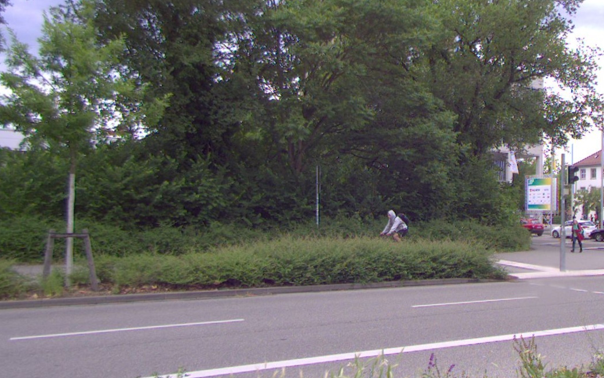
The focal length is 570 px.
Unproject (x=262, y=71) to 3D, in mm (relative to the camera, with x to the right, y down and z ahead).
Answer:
(-1426, -4335, 22629)

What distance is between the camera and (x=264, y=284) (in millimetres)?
12258

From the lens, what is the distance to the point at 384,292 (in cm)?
1140

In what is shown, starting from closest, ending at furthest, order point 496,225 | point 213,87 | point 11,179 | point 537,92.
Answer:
point 11,179 < point 213,87 < point 496,225 < point 537,92

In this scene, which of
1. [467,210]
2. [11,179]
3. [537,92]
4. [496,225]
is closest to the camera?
[11,179]

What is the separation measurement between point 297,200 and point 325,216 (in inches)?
45.4

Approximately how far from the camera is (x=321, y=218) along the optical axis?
2047 cm

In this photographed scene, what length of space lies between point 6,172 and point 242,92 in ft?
22.3

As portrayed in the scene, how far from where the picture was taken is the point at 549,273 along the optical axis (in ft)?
48.9

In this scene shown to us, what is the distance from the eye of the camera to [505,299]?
9985mm

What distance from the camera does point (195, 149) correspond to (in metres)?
21.6

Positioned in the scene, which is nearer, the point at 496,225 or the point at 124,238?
the point at 124,238

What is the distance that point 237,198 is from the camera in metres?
21.1

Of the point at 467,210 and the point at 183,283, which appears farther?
the point at 467,210

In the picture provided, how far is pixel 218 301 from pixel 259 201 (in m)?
10.7

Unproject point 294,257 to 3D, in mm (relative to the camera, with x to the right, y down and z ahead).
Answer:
(-136, 1459, 12840)

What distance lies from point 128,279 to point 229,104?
8.63 m

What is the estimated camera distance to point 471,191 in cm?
2405

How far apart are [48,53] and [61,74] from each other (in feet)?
1.40

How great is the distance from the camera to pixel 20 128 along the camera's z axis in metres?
11.7

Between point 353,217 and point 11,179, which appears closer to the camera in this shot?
point 11,179

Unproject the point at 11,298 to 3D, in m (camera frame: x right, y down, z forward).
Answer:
(-4.87, 1.80, 10.71)

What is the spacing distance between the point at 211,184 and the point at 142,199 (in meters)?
2.18
